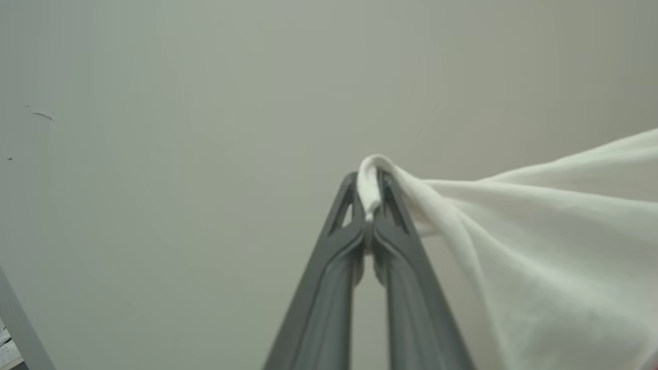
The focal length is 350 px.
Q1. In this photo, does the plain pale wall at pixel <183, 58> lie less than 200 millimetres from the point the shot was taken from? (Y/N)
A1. N

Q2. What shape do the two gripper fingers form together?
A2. The gripper fingers form a narrow, upward-pointing wedge that tapers towards the tips.

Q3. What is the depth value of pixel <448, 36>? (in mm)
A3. Roughly 378 millimetres

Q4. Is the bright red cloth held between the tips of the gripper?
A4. No, the cloth is white.

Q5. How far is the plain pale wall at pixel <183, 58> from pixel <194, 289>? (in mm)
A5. Roughly 263 millimetres

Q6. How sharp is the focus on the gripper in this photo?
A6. The gripper appears soft and somewhat blurred, particularly towards the bottom of the photo.

